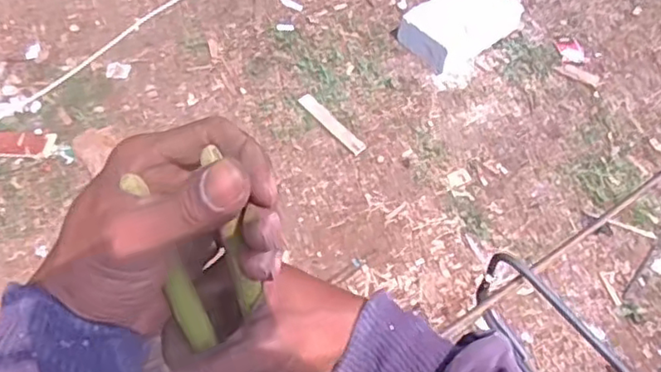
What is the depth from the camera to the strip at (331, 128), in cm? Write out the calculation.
Edges: (301, 96), (361, 152)
Actual size across the line of sight: about 22.9 cm
Size in pixels = sqrt((361 - 301)^2 + (152 - 96)^2) = 82 px
Focal length: about 630 px
Distance = focal length * actual size / size in pixels = 630 * 22.9 / 82 = 175.9 cm
